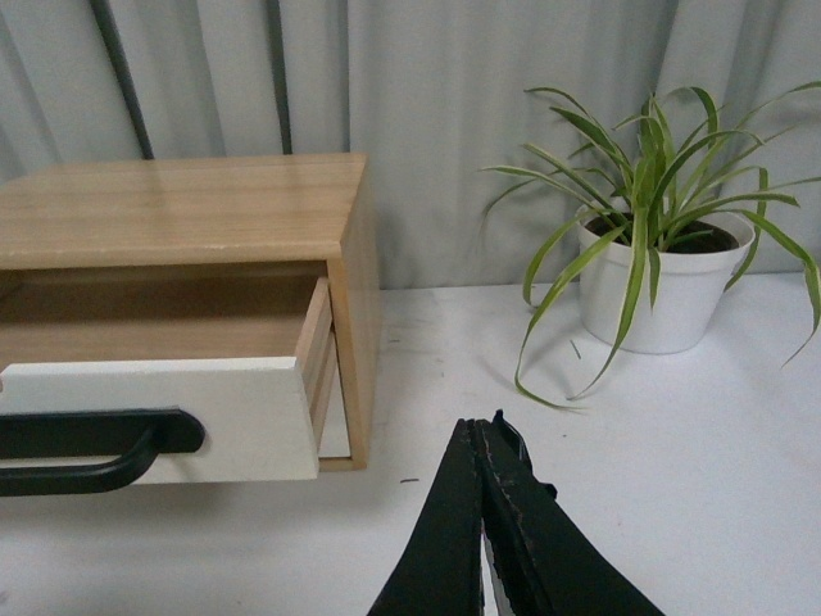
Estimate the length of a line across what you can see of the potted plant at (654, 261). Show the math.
Physical size: about 29.5 cm
Opposite edges: (651, 95), (657, 352)
Apparent size = sqrt((657 - 651)^2 + (352 - 95)^2) = 257 px
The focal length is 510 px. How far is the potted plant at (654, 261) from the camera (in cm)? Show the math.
Distance from the camera = focal length * physical size / apparent size = 510 * 29.5 / 257 = 58.5 cm
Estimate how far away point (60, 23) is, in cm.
52.2
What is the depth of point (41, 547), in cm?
39.6
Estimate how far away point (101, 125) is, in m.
0.577
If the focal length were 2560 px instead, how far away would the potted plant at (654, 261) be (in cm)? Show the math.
Distance from the camera = focal length * physical size / apparent size = 2560 * 29.5 / 257 = 293.9 cm
